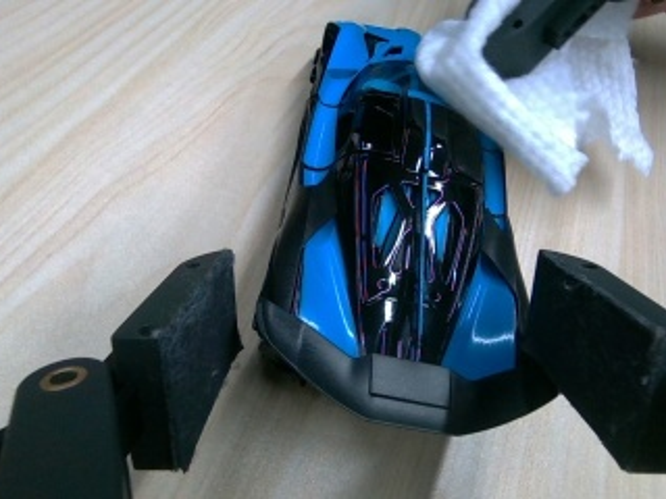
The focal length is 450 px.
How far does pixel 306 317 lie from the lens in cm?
9.0

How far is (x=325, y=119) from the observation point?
0.120 meters

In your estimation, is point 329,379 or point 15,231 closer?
point 329,379

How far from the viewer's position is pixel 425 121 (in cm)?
10.8

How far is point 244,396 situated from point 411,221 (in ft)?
0.196

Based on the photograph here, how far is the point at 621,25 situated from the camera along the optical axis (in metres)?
0.159

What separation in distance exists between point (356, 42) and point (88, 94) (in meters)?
0.090

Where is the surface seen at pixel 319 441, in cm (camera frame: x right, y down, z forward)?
(-0.3, 4.8, 11.1)

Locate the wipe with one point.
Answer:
[529, 94]

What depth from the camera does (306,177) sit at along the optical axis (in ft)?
0.345

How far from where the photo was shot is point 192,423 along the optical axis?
72mm

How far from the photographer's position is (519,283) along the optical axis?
10.0 cm

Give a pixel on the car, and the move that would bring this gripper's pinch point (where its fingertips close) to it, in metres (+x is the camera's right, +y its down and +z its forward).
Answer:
(402, 238), offset (0.003, -0.010, -0.013)

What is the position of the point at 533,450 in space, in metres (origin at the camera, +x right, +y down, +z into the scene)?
(0.054, 0.054, 0.120)

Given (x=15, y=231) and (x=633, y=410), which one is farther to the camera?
(x=15, y=231)

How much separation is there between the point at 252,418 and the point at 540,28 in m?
0.138

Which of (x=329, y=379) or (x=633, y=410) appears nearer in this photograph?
(x=633, y=410)

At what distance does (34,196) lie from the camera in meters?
0.129
